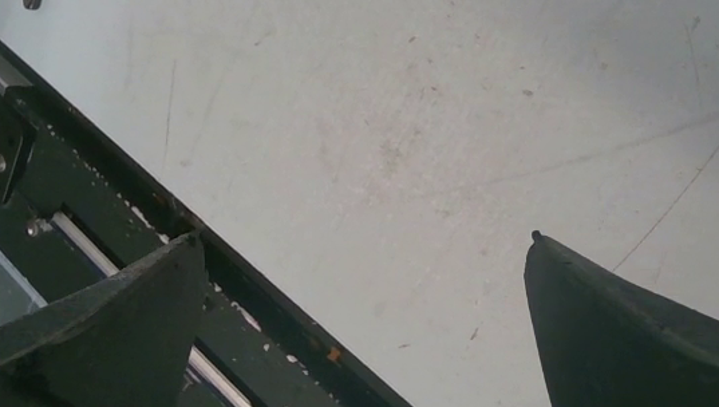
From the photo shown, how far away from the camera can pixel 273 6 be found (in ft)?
1.00

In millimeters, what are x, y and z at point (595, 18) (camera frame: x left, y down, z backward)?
(-98, -77, -234)

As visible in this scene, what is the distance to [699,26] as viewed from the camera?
0.22m

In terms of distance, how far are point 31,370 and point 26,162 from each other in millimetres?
402

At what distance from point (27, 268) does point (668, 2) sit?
447mm

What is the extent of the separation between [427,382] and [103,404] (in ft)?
0.75

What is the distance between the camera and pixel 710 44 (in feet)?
0.71

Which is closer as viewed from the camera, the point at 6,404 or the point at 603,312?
the point at 6,404

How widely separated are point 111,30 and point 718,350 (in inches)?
14.73

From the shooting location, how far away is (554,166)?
0.25 metres

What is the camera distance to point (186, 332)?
0.14 m

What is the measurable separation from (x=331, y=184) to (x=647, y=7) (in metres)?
0.17

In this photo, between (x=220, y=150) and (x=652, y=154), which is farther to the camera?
(x=220, y=150)

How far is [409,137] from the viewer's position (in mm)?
283

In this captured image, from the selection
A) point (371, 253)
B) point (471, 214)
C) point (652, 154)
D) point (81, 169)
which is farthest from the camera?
point (81, 169)

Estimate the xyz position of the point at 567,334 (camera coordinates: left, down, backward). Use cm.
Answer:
(-4.3, 2.7, -11.8)

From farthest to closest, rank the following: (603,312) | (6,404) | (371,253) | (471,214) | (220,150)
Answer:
(220,150) → (371,253) → (471,214) → (603,312) → (6,404)

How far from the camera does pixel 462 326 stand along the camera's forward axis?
0.29 metres

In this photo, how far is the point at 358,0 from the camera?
0.28 m

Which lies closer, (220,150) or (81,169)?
(220,150)

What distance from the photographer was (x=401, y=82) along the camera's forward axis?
0.28 metres

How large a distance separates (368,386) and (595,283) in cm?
23.4

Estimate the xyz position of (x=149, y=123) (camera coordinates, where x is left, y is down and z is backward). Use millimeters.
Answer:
(131, -50, -360)
